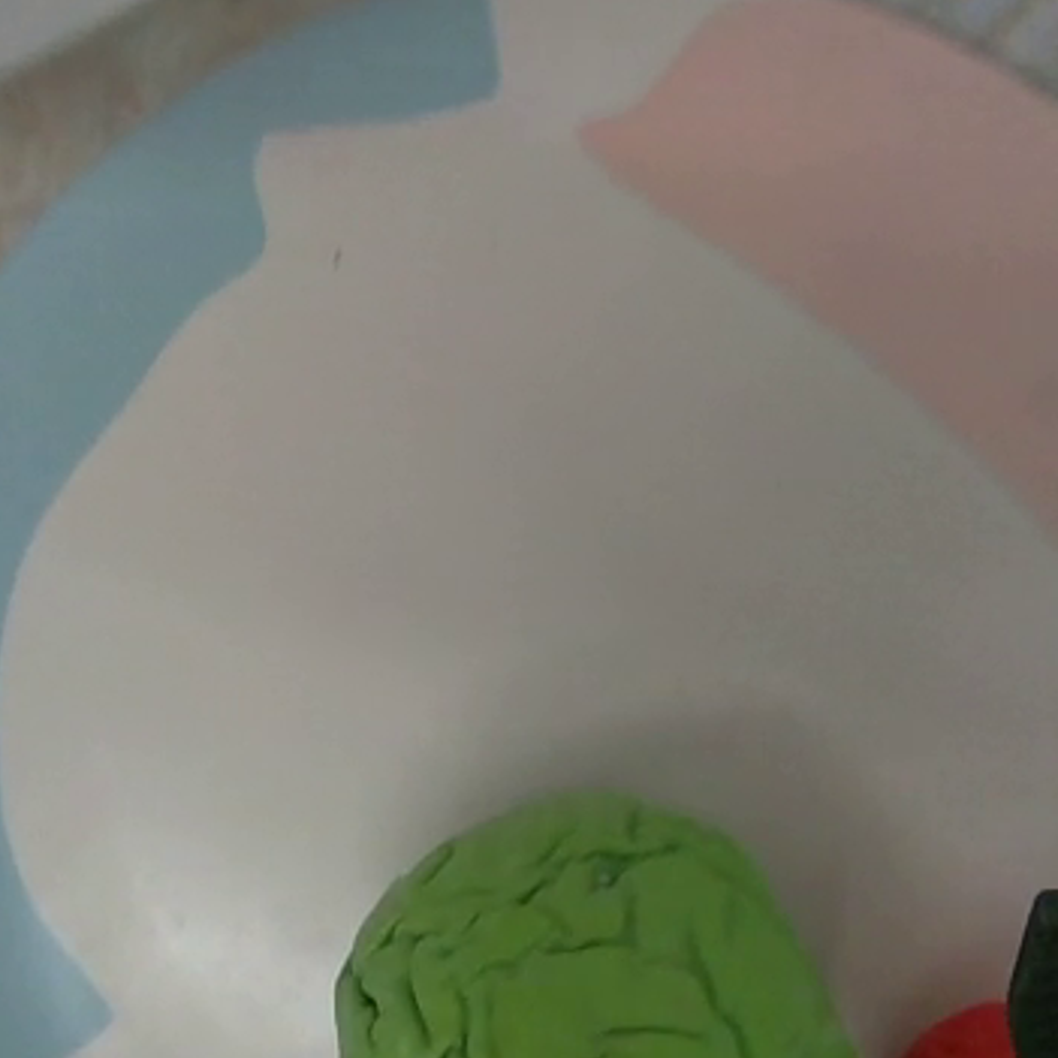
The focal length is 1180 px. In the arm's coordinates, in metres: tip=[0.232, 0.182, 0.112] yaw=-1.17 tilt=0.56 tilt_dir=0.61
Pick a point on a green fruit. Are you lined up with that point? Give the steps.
Green fruit: at (592, 1041)
Spot straight below the gripper: (548, 839)
Gap right in the image ≈ 0.006 m
Gap up in the image ≈ -0.019 m
Image right, in the arm's axes = (cos(yaw), sin(yaw)) = (cos(-1.17), sin(-1.17)) = (0.390, -0.921)
Image up, in the arm's axes = (-sin(yaw), cos(yaw)) = (0.921, 0.390)
Move = gap right × image right + gap up × image up = 0.006 × (0.390, -0.921) + (-0.019) × (0.921, 0.390) = (-0.015, -0.013) m
Goal = tip + move = (0.232, 0.182) + (-0.015, -0.013) = (0.217, 0.169) m
Length of the move = √((-0.015)² + (-0.013)²) = 0.01985 m
Lined up (within 0.02 m)? 0.01985 < 0.02, so yes
